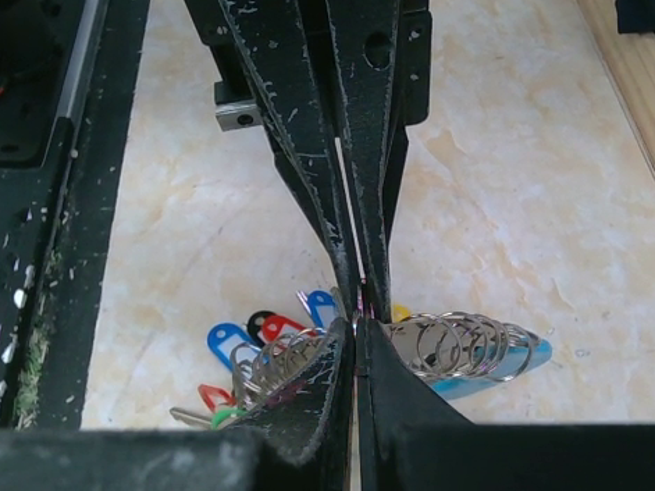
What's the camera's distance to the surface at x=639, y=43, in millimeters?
around 460 mm
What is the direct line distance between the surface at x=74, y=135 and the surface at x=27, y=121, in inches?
around 1.3 in
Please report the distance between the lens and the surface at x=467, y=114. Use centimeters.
around 45.8 cm
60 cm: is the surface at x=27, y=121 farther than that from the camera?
no
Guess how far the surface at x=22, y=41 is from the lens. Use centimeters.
around 39.7 cm
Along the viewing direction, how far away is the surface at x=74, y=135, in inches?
around 16.7 in
